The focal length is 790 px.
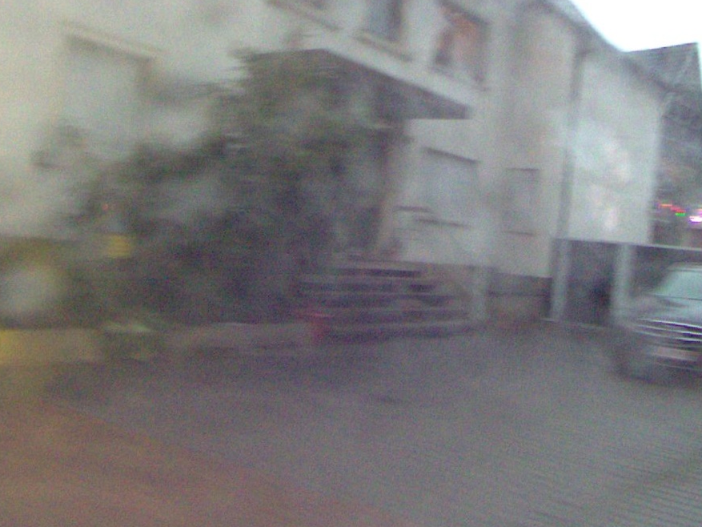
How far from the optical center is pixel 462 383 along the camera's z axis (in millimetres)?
8168

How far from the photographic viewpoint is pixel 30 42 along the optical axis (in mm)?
8371

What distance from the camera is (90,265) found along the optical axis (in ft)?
23.1

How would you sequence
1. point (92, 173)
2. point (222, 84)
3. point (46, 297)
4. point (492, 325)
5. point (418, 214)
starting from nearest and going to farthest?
point (46, 297) → point (92, 173) → point (222, 84) → point (492, 325) → point (418, 214)

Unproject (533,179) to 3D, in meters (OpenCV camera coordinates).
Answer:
(3.78, -1.66, 16.10)

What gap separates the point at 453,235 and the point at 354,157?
4443mm

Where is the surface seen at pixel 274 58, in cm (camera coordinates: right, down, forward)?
(-92, -240, 957)

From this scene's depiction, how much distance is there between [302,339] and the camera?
359 inches

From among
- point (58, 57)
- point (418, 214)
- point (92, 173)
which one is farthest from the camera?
point (418, 214)

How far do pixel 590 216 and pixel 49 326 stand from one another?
12.8 meters

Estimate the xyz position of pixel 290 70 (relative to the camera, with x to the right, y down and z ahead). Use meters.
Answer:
(-0.64, -2.01, 8.53)

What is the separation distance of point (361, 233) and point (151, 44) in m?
5.21

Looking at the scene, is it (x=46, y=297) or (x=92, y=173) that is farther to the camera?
(x=92, y=173)

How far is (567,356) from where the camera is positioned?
440 inches

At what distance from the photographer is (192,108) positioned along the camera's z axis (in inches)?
397

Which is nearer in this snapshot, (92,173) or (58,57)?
(92,173)

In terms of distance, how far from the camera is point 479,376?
860 centimetres

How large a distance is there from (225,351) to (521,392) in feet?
10.1

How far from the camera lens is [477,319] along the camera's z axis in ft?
41.3

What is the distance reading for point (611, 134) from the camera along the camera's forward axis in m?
17.5

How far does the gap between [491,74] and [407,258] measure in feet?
14.4

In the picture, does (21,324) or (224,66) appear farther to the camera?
(224,66)

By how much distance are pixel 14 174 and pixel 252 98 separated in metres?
2.59
